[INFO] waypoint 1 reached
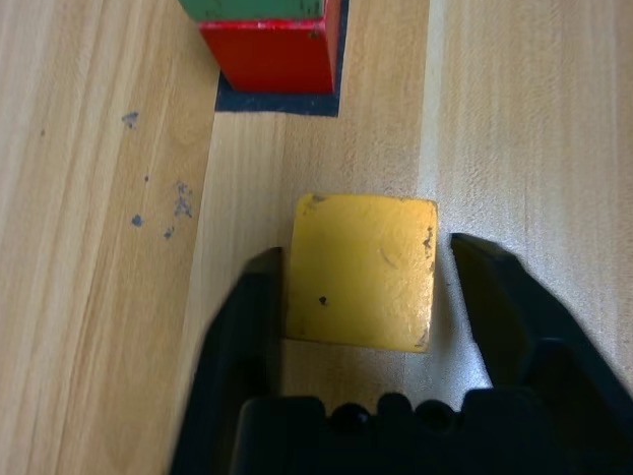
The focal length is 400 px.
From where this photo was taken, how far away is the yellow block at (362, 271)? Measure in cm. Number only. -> 10.9
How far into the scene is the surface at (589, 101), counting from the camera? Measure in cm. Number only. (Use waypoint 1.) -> 14.7
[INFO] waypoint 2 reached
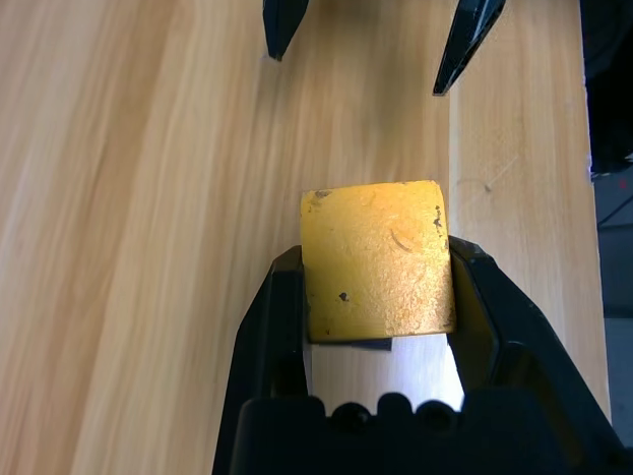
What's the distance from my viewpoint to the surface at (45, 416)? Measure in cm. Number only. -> 24.7
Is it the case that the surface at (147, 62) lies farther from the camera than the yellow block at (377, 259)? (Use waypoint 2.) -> yes
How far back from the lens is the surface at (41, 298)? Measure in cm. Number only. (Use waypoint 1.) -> 15.5
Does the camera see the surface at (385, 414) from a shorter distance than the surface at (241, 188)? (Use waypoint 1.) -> yes
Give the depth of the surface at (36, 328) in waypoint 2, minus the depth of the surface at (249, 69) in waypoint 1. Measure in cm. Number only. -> 11.8
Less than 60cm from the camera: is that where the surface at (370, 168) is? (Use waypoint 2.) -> yes
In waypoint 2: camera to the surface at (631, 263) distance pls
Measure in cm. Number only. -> 36.3
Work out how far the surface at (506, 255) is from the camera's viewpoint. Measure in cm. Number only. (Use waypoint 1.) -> 10.2
